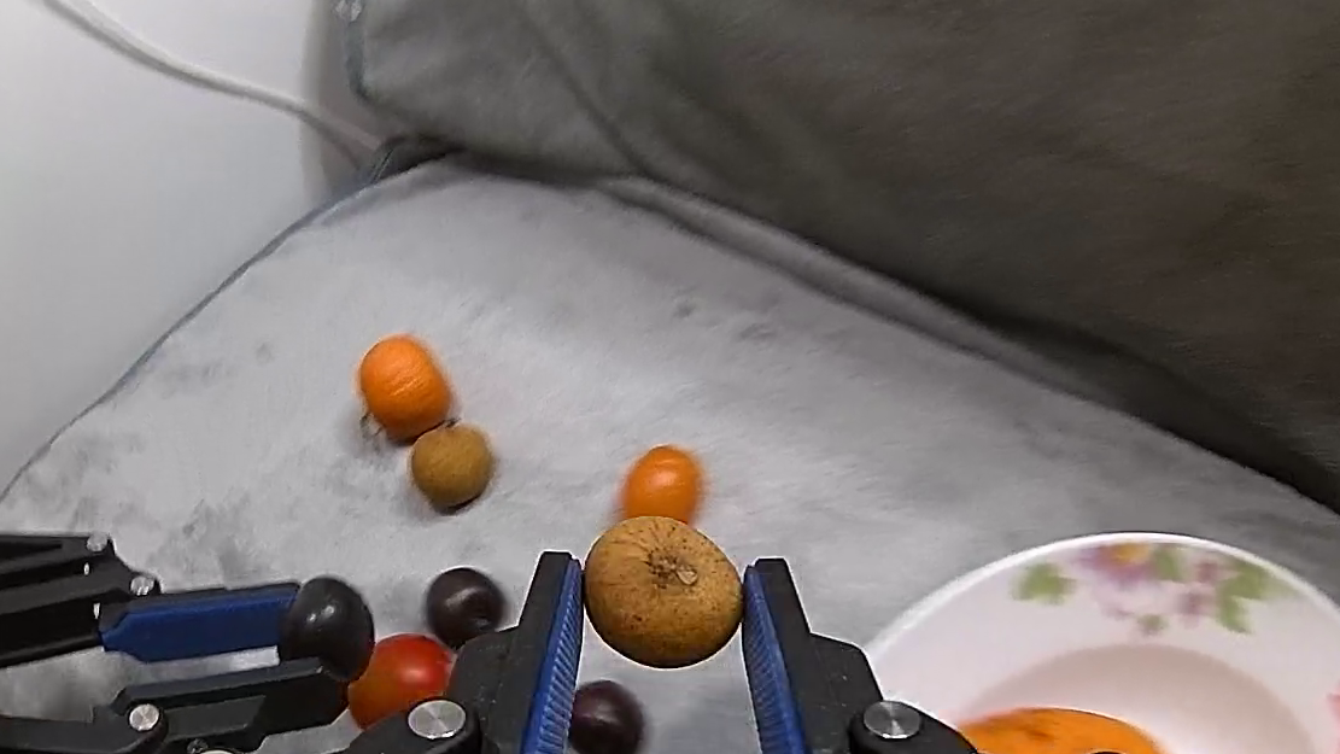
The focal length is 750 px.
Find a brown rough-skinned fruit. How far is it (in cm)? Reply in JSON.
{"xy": [659, 589], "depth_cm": 12.0}
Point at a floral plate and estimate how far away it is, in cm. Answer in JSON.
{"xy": [1201, 643], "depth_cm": 14.4}
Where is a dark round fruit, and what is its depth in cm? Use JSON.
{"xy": [464, 606], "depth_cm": 20.2}
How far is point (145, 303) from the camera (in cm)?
35.3
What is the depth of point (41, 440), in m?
0.32
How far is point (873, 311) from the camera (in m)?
0.28
